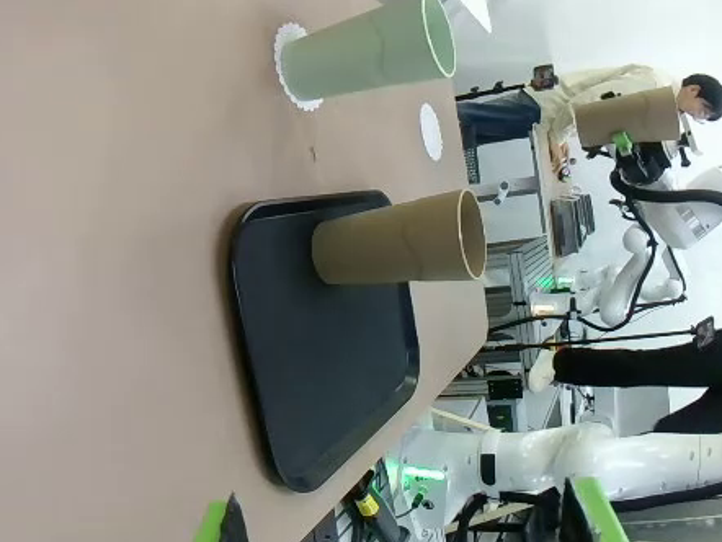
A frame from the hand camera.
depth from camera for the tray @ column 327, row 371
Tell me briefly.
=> Depth: 58.9 centimetres.
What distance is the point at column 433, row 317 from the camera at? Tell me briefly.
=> The point at column 433, row 317 sits about 88.2 centimetres away.
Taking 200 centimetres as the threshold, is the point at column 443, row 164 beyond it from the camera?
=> No.
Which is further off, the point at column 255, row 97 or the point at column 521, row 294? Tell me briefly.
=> It's the point at column 521, row 294.
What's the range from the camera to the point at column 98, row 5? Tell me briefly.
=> About 36.0 centimetres from the camera.
